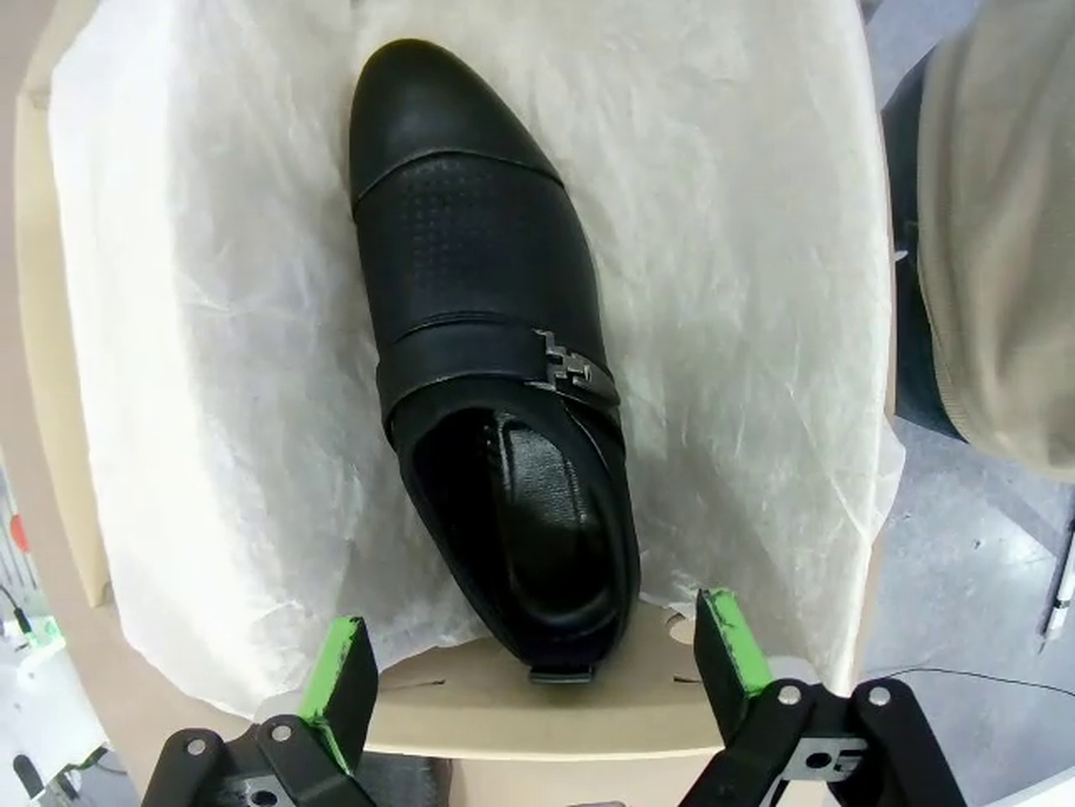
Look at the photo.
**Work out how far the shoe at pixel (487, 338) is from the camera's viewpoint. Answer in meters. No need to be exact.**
0.19 m

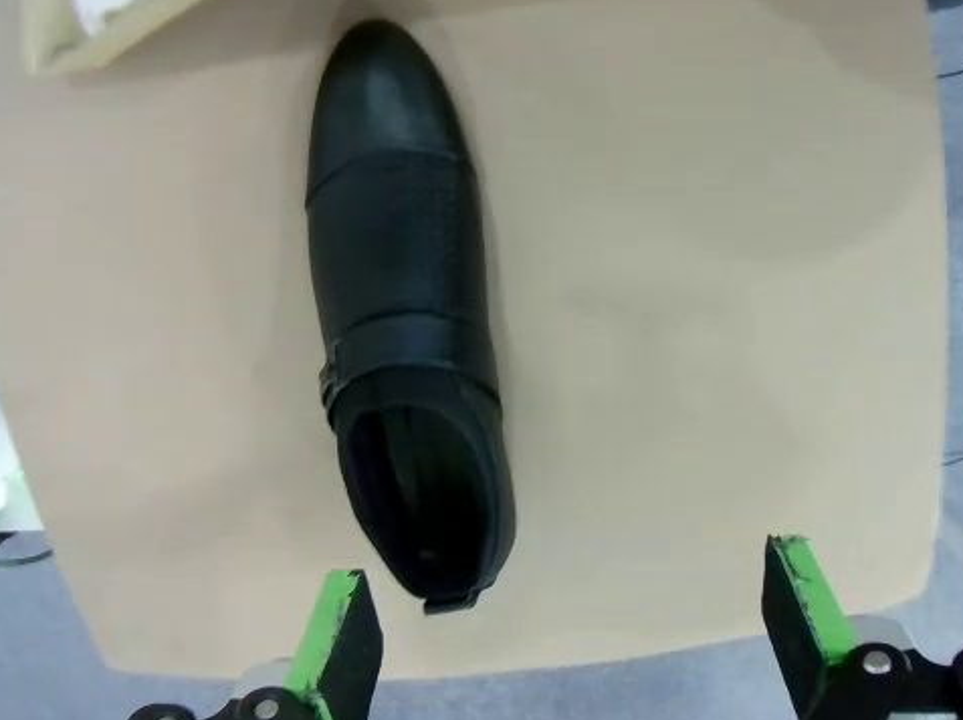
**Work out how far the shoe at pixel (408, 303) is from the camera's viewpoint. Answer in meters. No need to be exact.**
0.29 m

